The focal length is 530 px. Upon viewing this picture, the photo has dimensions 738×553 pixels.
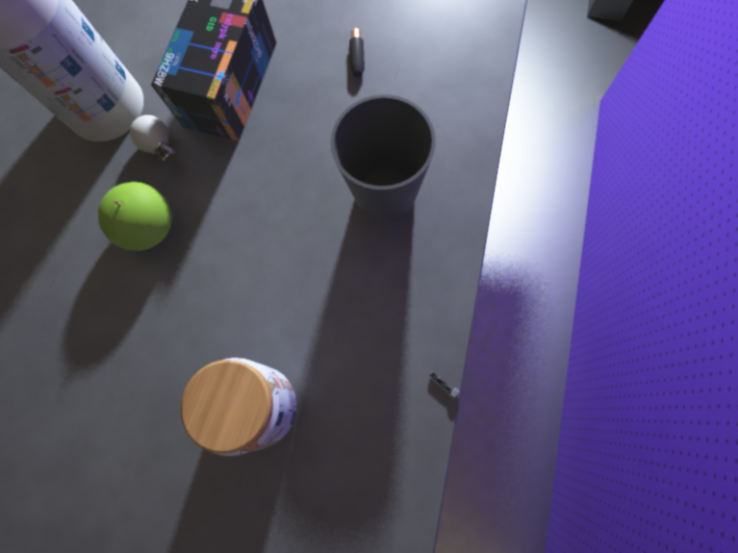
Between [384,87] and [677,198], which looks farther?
[677,198]

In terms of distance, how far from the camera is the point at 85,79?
502 mm

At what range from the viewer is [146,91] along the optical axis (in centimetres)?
60.0

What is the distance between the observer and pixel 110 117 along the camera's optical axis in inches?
21.93

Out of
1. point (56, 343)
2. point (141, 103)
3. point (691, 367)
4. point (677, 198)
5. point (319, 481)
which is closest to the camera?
point (319, 481)

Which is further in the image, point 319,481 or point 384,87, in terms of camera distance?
point 384,87

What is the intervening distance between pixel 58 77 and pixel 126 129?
106 millimetres

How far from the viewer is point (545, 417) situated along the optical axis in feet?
3.609

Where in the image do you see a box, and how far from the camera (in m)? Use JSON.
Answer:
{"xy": [216, 59], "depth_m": 0.510}

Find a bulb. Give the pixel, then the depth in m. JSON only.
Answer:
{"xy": [152, 138], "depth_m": 0.548}

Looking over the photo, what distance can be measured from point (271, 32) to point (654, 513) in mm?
723

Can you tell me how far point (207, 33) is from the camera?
1.701ft

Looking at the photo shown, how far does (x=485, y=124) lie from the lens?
1.860 feet

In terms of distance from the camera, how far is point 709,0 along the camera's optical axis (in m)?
0.775

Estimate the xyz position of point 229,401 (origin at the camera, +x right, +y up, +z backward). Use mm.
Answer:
(-107, -96, -410)

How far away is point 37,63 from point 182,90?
0.119m

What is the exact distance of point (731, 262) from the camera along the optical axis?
23.31 inches

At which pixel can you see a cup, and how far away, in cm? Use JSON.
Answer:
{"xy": [383, 154], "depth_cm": 53.1}

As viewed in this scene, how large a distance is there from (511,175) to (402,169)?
2.494 feet

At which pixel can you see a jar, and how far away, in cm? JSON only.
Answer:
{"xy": [237, 407], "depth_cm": 40.9}

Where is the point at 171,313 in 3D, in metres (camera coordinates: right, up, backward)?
(-0.197, -0.037, -0.534)
